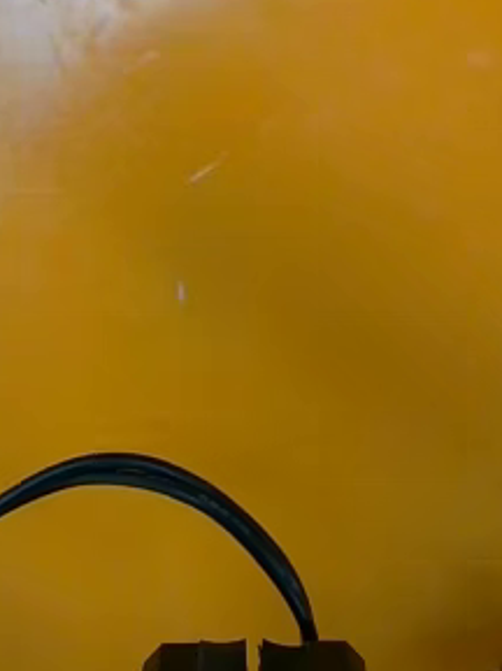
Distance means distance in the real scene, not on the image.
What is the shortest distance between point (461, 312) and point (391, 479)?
0.097 feet

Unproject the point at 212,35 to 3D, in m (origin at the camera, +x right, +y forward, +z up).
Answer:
(-0.006, 0.135, 0.046)

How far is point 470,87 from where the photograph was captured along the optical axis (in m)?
0.139

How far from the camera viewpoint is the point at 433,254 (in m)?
0.144

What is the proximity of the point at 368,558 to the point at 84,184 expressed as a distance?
0.250ft

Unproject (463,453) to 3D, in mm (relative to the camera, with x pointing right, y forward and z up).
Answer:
(35, 152, -19)

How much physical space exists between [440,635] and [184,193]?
0.279 ft

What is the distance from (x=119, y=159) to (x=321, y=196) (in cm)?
3.2

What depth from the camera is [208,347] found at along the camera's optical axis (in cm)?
14.5

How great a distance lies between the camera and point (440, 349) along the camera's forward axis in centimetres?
14.8

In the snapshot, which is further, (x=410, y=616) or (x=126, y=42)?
(x=410, y=616)

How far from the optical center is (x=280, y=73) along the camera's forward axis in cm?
13.7

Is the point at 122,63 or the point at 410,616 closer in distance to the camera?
the point at 122,63

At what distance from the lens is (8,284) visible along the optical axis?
14.1 cm

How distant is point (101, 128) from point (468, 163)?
57mm

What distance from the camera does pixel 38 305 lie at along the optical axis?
0.465 feet

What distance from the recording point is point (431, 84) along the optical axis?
0.456 ft

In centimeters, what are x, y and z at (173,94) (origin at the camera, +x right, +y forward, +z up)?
(-1.2, 13.6, 3.7)

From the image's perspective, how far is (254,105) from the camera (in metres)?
0.138

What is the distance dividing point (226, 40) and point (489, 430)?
7.5cm
